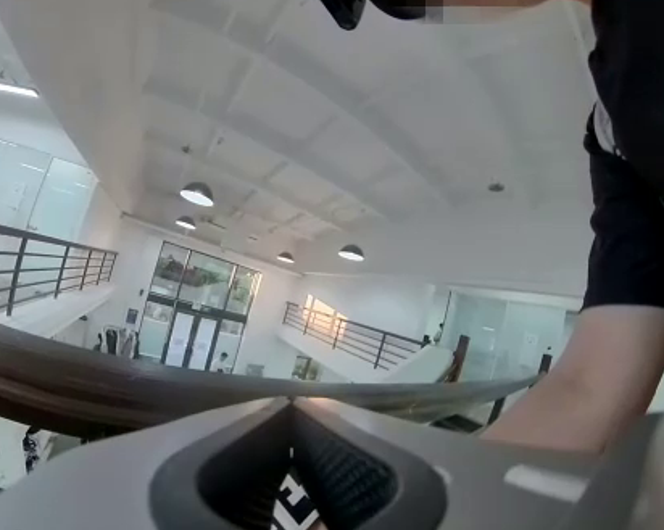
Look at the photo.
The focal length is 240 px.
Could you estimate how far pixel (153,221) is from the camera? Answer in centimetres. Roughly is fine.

Pixel (153,221) sits about 557 cm away.

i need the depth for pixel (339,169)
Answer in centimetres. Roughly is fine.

Roughly 429 cm.

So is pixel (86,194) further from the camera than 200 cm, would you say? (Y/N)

Y

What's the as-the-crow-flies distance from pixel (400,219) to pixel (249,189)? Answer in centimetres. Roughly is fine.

Straight line: 342 cm.

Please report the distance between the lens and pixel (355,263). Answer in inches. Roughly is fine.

I'd estimate 229 in.

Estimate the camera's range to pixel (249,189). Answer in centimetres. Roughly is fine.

Around 527 cm.

